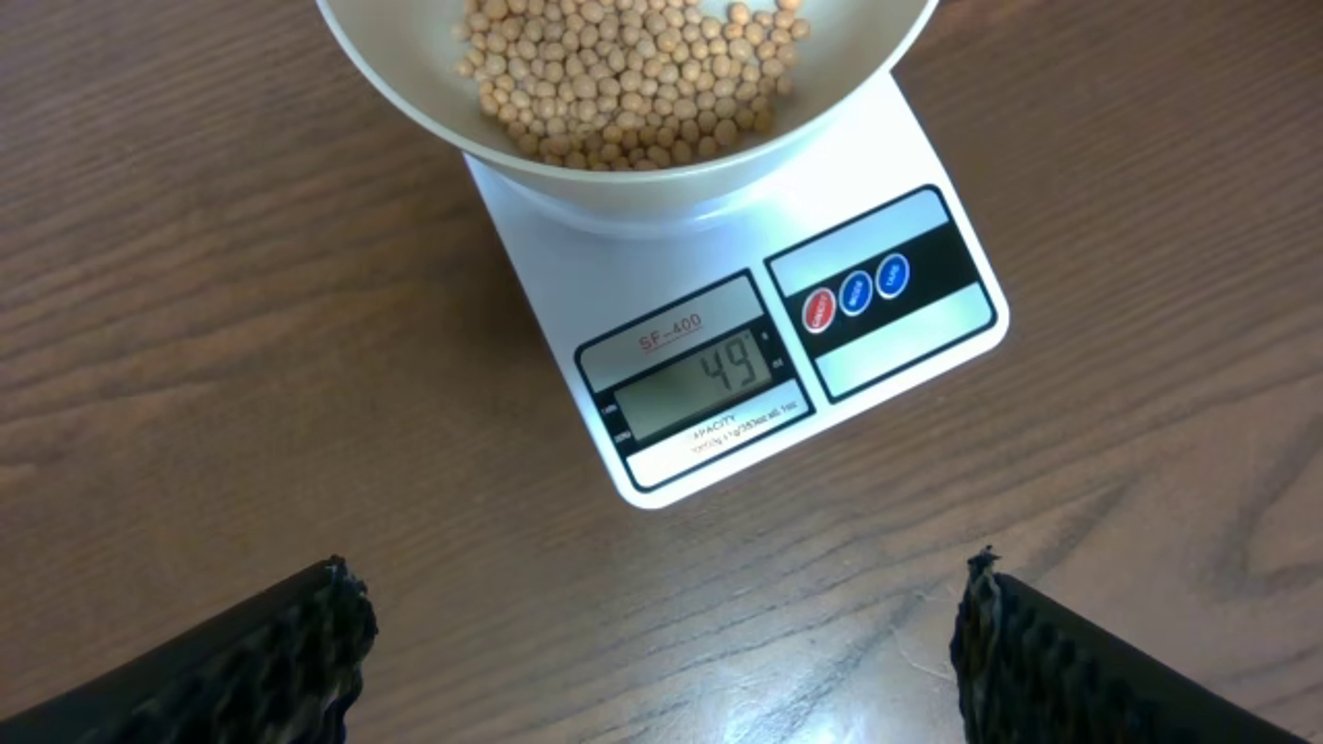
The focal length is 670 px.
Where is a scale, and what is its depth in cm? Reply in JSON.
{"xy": [751, 313], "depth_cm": 23.3}
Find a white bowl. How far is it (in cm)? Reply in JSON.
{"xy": [393, 32], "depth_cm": 19.1}
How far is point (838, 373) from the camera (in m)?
0.23
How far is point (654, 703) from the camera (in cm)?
23.6
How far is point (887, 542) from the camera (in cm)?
24.1
